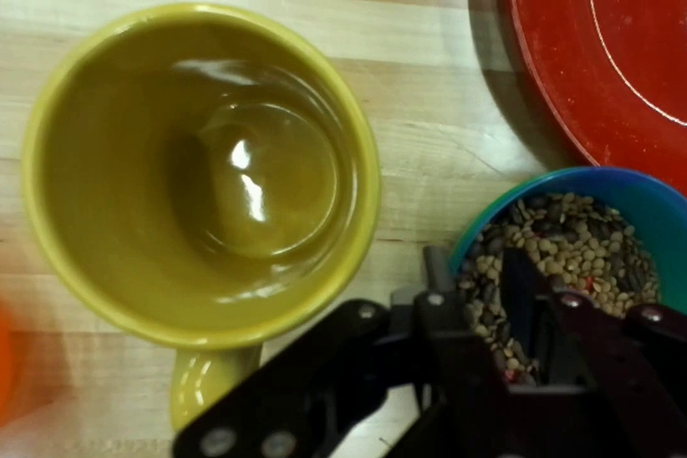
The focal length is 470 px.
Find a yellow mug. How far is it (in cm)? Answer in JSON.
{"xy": [203, 191], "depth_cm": 20.7}
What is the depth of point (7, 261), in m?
0.209
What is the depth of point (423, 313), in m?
0.118
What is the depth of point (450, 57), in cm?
22.0
